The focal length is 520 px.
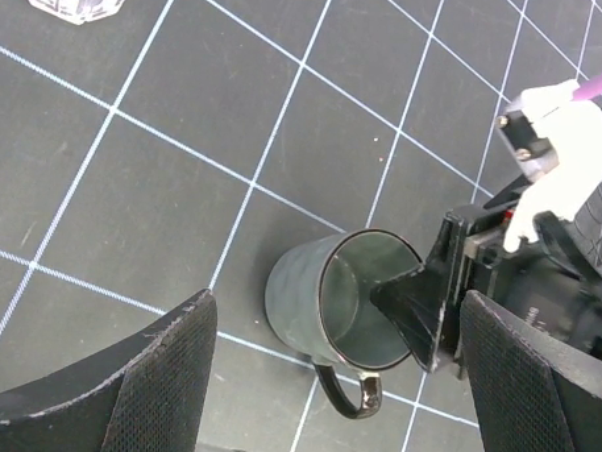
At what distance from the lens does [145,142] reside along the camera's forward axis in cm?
35.3

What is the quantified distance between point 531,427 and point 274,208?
0.310 m

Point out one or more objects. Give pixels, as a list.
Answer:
- grey cup (322, 303)

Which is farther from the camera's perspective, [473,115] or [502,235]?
[473,115]

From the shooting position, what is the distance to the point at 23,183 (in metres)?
0.318

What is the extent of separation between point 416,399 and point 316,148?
9.08 inches

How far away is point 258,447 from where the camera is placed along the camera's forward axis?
0.366 metres

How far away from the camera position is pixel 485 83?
51.6 centimetres

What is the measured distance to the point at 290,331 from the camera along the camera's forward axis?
1.144 feet

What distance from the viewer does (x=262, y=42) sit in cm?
40.2

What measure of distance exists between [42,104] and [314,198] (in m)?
0.191

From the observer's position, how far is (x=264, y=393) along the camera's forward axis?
0.373m

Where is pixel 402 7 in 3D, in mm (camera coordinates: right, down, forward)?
(93, -200, 474)

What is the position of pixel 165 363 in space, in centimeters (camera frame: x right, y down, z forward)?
(-2.8, 2.9, 11.1)

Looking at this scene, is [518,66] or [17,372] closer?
[17,372]

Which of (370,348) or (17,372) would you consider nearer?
(17,372)

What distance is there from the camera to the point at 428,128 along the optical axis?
47.4 centimetres

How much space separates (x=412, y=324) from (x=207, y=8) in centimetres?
26.5
